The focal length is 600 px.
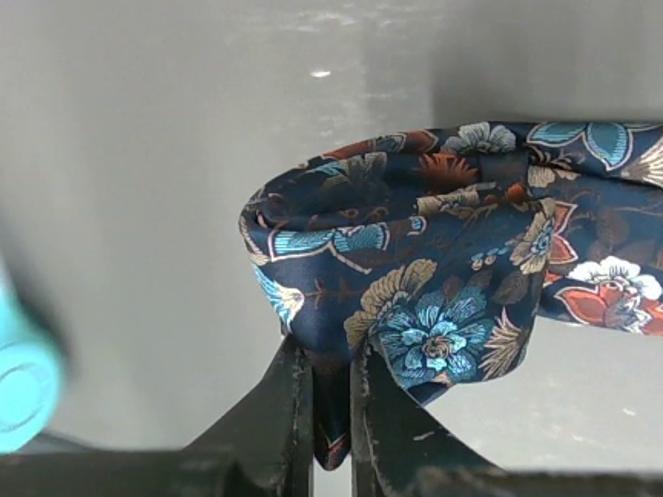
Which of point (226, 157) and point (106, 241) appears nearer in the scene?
point (226, 157)

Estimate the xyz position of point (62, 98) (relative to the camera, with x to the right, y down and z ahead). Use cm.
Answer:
(-11.2, -6.2, 24.9)

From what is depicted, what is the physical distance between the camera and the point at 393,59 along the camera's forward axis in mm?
186

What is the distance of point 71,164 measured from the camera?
0.869 ft

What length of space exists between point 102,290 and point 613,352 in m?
0.231

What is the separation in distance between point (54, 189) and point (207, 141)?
9.5cm

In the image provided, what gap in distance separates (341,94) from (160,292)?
137mm

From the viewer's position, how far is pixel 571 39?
0.540 ft

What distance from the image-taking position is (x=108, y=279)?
0.955 feet

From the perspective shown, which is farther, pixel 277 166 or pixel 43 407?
pixel 43 407

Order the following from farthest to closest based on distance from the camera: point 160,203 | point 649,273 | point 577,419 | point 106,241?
point 106,241
point 160,203
point 577,419
point 649,273

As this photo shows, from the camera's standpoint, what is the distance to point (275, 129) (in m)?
0.215

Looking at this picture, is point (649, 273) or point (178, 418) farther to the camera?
point (178, 418)

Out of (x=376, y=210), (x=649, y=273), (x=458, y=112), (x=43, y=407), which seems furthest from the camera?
(x=43, y=407)

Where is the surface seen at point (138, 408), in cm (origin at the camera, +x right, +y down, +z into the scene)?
(-10.9, 9.0, 33.4)

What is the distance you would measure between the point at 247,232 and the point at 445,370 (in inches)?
2.39

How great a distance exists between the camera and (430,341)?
142 mm

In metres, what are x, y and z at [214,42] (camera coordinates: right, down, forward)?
(-0.041, -0.071, 0.209)

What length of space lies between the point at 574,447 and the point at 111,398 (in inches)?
9.73

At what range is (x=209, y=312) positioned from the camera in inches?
10.74

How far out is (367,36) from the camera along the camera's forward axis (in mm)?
187

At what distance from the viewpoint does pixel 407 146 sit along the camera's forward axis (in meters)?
0.161

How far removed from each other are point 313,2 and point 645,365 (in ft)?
0.528
